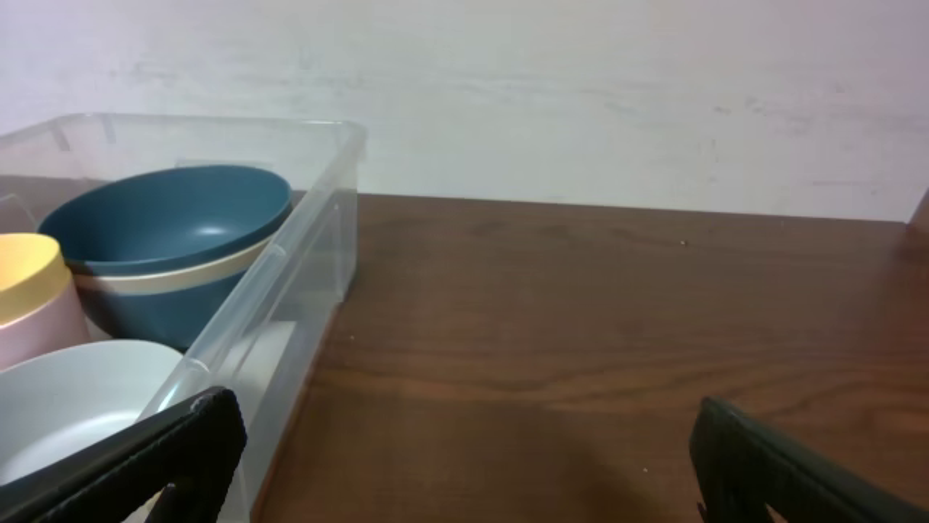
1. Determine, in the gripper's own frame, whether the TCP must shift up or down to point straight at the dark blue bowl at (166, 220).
down
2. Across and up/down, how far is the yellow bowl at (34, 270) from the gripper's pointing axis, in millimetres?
221 millimetres left, 34 millimetres down
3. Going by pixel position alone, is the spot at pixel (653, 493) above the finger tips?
no
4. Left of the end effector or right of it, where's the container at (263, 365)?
left
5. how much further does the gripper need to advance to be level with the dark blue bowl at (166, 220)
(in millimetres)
297 millimetres
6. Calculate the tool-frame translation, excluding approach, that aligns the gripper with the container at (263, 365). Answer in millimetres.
99 millimetres left, 74 millimetres down
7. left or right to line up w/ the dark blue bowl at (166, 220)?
left
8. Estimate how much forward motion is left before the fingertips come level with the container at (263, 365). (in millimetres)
118 millimetres
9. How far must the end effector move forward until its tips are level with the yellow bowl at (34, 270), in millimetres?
144 millimetres
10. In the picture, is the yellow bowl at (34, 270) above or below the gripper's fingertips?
above
